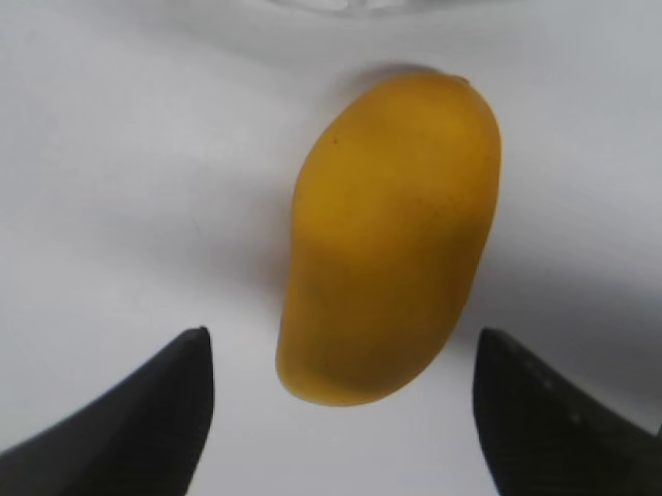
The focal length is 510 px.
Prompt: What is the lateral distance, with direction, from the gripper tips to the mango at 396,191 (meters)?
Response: Right: 0.016 meters

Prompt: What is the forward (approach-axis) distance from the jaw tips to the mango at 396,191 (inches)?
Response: About 1.5 inches

